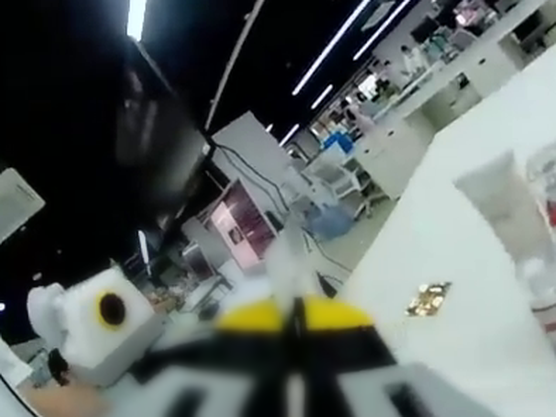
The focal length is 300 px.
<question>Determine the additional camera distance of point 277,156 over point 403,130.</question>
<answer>2.28 metres.</answer>
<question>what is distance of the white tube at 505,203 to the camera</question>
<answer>0.18 metres.</answer>
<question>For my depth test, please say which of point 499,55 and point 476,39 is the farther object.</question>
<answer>Point 476,39.</answer>
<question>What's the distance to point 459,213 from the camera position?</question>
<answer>0.51 metres.</answer>
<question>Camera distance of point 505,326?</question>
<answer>0.23 metres.</answer>
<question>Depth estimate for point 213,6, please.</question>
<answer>2.27 metres.</answer>
